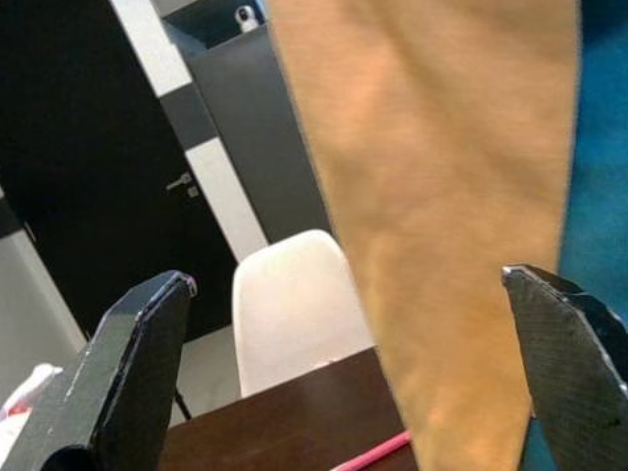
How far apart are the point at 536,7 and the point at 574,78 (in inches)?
0.59

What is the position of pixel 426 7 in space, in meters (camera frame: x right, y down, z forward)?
(0.023, -0.046, 0.105)

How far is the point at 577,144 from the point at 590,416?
0.054m

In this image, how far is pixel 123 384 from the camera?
0.075 meters

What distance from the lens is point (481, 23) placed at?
0.330 ft

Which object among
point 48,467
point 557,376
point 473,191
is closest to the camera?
point 48,467

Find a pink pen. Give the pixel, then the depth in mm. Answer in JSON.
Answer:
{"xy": [365, 457], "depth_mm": 497}

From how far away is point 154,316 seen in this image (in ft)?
0.288

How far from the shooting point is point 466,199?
12.4cm

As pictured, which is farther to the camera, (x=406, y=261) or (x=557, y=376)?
(x=406, y=261)

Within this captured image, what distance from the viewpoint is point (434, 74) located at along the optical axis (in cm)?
11.3

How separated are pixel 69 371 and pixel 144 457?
1.8 cm

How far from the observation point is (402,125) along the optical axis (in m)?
0.124

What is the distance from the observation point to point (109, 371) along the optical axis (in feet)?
0.247

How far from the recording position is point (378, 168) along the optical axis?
0.436 feet

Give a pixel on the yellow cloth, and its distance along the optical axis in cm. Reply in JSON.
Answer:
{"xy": [438, 164], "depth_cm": 12.4}

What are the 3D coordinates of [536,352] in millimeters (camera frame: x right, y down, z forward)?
(41, 22, 99)

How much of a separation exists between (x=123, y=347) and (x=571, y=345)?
6.9cm

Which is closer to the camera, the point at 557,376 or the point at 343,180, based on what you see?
the point at 557,376
